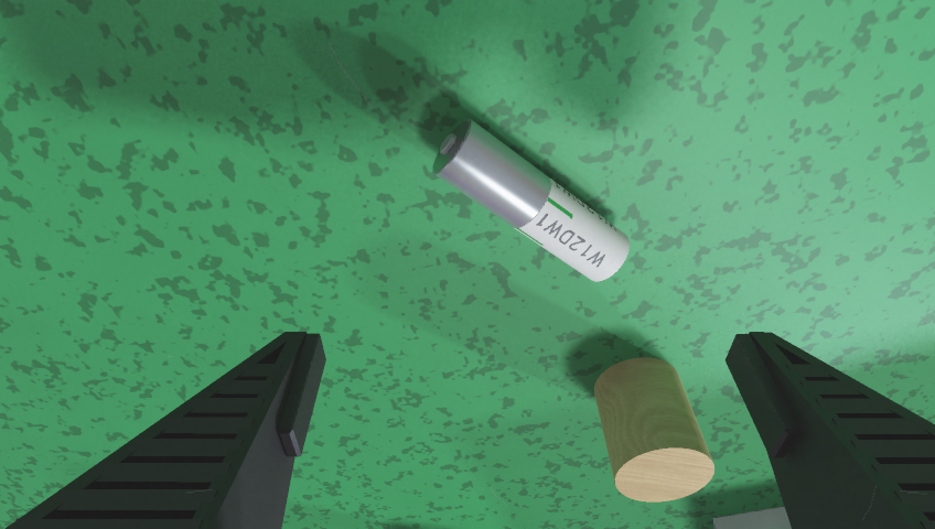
How far must the jaws travel forward to reach the level of the cylinder, in inches? A rough figure will do.
Answer: 1 inch
How far must the jaws travel forward to reach the level of the point at 820,325, in inches? A rough figure will do.
Answer: 2 inches
How far must the jaws travel forward to reach the level of the point at 40,175, in inches? A rough figure will do.
Answer: 2 inches
How far must the jaws travel forward to reach the level of the point at 709,47, in inches? A rough figure will do.
Answer: 2 inches
Is the battery within a radius of 1 inch around the gripper fingertips? (Y/N)
Answer: N
Is it a move to the right to line the TCP up with the point at 40,175? (Y/N)
Answer: N
Which way is the cylinder from the gripper, left or right?
Answer: right
Say whether the point at 709,47 is left of the gripper. (Y/N)
Answer: N
